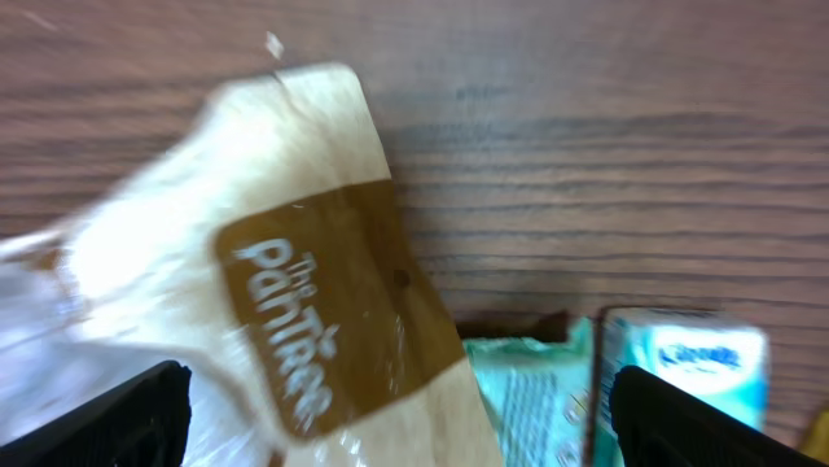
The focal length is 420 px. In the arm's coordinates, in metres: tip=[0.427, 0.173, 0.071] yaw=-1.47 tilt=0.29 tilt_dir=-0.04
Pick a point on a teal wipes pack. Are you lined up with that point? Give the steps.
Teal wipes pack: at (531, 371)
Spot straight below the gripper: (405, 322)
Offset right in the picture ~ 0.044 m
Offset up in the picture ~ -0.021 m
Picture right, in the arm's axes = (cos(yaw), sin(yaw)) = (cos(-1.47), sin(-1.47)) = (0.101, -0.995)
Picture up, in the arm's axes = (-sin(yaw), cos(yaw)) = (0.995, 0.101)
Move = offset right * picture right + offset up * picture up = 0.044 * (0.101, -0.995) + (-0.021) * (0.995, 0.101) = (-0.016, -0.046) m
Target = tip + move = (0.427, 0.173) + (-0.016, -0.046) = (0.411, 0.127) m
Length of the move = sqrt((-0.016)**2 + (-0.046)**2) = 0.049 m
Lined up (within 0.02 m)? 0.049 >= 0.02, so no
